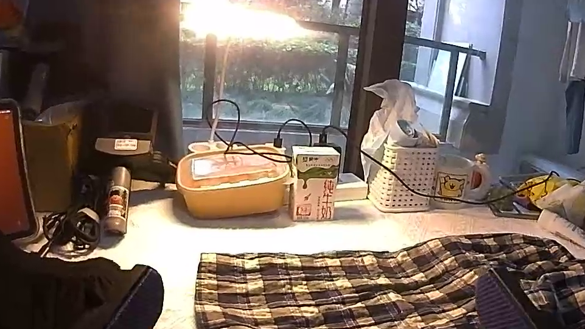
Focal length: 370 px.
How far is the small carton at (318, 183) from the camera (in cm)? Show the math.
Real size: about 6.6 cm
Endpoints: (293, 182), (336, 184)
Apparent size = sqrt((336 - 293)^2 + (184 - 182)^2) = 43 px
Depth = focal length * real size / apparent size = 370 * 6.6 / 43 = 56.8 cm
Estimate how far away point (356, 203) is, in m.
0.643
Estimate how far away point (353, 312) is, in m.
0.353
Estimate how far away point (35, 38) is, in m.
0.447
